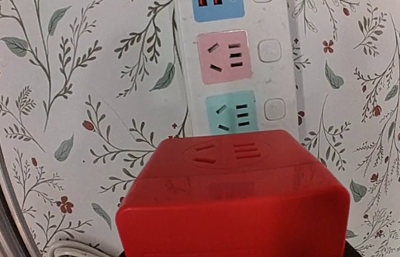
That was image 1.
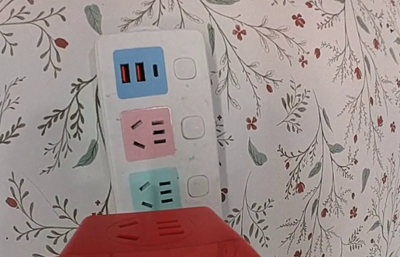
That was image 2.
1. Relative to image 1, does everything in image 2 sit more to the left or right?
Left
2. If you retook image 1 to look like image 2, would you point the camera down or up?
Up
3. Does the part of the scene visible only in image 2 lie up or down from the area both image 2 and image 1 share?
Up
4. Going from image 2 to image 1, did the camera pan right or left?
Left
